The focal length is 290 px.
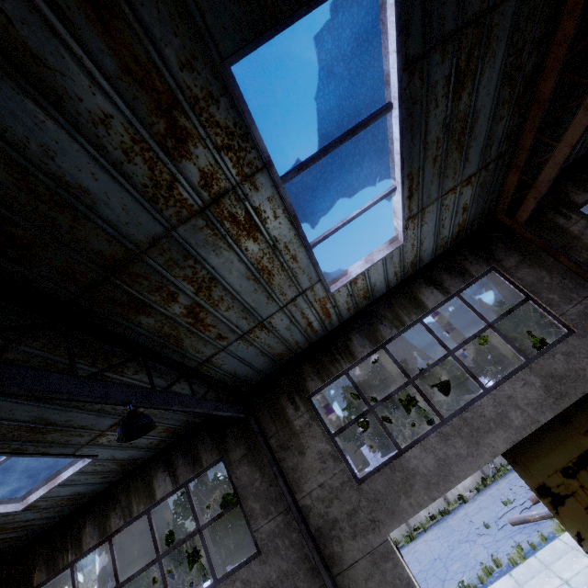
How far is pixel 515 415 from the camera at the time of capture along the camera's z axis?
5.83 metres

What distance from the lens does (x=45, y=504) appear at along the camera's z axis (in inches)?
261

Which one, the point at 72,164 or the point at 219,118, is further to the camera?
the point at 219,118

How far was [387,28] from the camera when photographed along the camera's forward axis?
3.32 metres

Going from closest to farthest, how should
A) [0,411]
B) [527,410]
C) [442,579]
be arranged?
1. [0,411]
2. [527,410]
3. [442,579]

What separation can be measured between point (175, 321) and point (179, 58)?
3390mm

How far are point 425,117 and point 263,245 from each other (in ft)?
9.98

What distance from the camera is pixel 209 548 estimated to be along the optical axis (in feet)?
21.1

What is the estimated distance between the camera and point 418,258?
7.23 metres

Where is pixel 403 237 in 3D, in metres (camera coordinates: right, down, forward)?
(2.30, -1.19, 6.17)

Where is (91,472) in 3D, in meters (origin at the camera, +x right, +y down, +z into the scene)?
(-4.58, 4.04, 6.65)

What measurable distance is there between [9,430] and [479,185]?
31.6ft

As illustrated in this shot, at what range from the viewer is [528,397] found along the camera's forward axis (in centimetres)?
590

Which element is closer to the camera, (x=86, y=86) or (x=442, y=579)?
(x=86, y=86)

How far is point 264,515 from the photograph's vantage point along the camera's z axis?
6.30m

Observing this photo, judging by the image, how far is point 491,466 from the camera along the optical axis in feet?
60.0

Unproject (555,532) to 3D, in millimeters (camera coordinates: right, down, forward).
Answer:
(8835, 8059, 9938)

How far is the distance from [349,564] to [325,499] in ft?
3.59

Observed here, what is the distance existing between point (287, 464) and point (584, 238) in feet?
28.2

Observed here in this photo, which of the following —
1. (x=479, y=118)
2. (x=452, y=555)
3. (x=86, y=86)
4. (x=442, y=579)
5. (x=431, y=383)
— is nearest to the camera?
(x=86, y=86)

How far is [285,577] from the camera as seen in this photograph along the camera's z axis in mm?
5781

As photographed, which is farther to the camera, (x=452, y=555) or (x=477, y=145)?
(x=452, y=555)

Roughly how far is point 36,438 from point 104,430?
104cm
